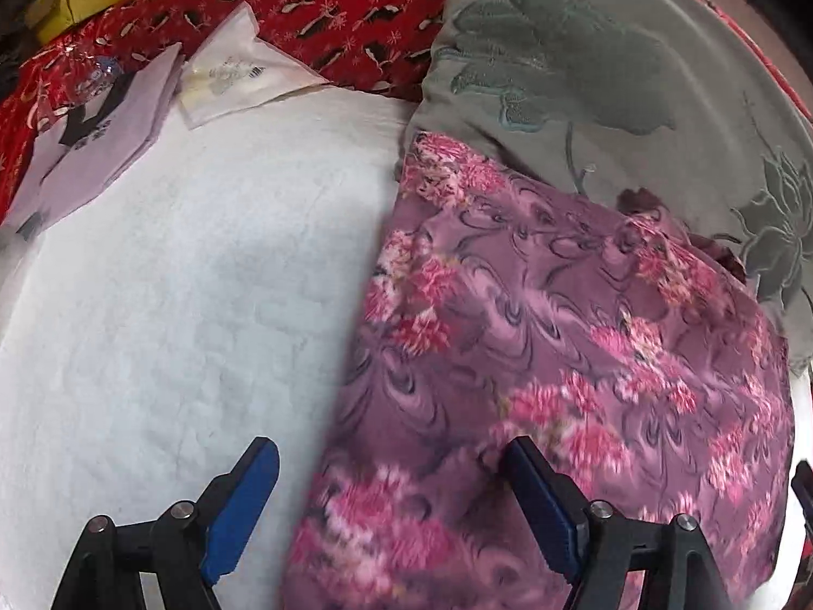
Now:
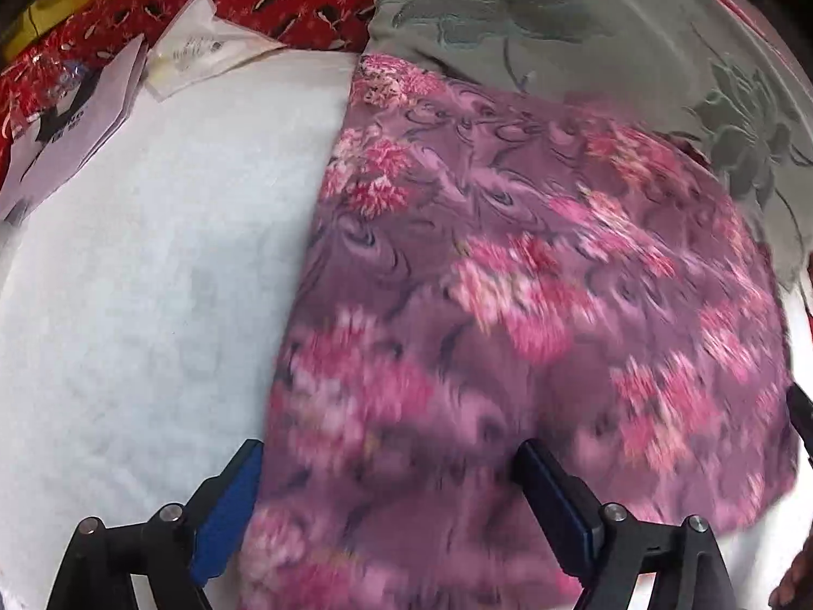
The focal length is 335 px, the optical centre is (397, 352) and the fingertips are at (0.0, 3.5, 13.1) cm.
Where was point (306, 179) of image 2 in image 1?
[347, 274]
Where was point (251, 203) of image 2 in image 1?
[286, 293]
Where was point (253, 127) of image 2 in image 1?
[291, 188]
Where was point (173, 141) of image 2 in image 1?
[203, 187]
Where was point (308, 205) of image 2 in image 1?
[348, 311]
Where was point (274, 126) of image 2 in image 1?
[314, 192]
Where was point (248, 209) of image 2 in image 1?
[284, 301]
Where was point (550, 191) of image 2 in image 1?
[595, 320]
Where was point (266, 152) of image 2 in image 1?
[304, 226]
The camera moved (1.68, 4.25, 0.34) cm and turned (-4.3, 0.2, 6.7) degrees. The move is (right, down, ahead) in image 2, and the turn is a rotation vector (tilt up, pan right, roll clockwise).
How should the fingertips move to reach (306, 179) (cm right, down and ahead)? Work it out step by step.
Match in image 1: (347, 274)
Lens distortion: too large to triangulate
Estimated depth ≈ 15.1 cm
Right of the camera ≈ -4.7 cm
Down from the camera ≈ -8.9 cm
From the fingertips = (right, down, depth) - fingertips = (-4.7, -8.9, 15.1) - (0.0, 3.5, 13.1) = (-4.7, -12.4, 2.0) cm
Between the fingers? no
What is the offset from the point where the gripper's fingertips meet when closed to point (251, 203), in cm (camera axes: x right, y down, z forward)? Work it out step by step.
Match in image 1: (286, 293)
Lens distortion: too large to triangulate
Estimated depth ≈ 14.1 cm
Right of the camera ≈ -7.2 cm
Down from the camera ≈ -7.3 cm
From the fingertips = (right, down, depth) - fingertips = (-7.2, -7.3, 14.1) - (0.0, 3.5, 13.1) = (-7.2, -10.8, 1.0) cm
Between the fingers? no
